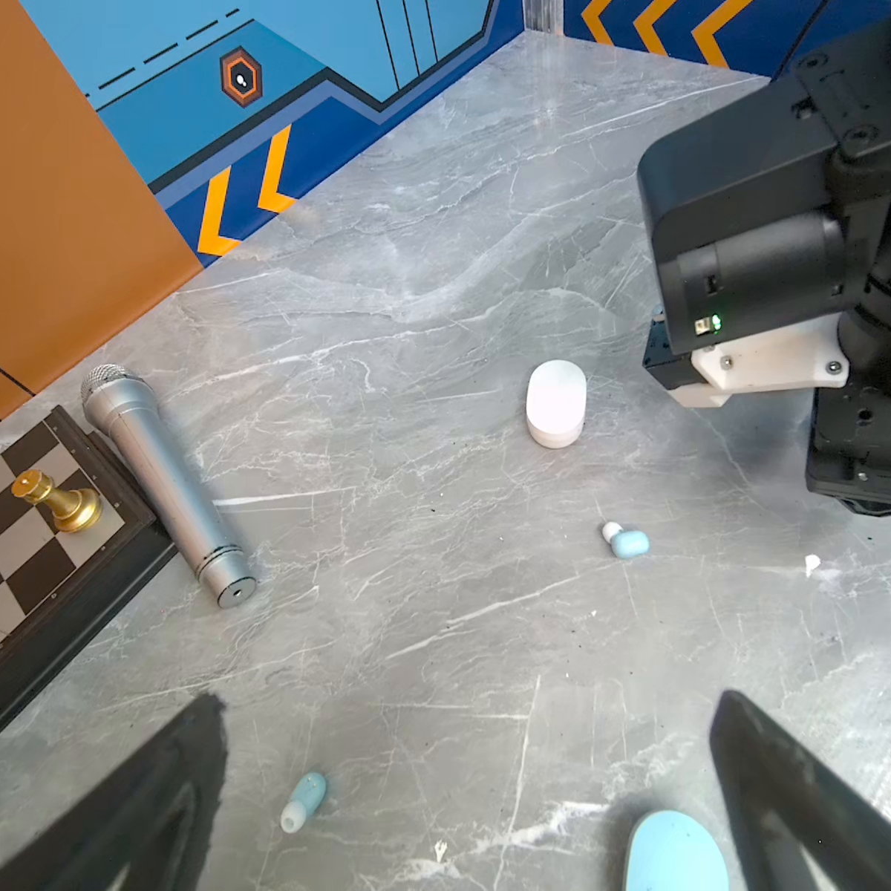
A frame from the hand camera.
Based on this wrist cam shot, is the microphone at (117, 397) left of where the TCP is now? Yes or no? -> Yes.
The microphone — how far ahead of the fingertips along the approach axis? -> 30.0 cm.
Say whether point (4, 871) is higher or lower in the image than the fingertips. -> Lower.
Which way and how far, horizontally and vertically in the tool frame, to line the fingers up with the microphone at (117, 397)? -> Left 26.7 cm; down 6.1 cm.
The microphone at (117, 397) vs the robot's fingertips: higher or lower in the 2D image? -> Higher.
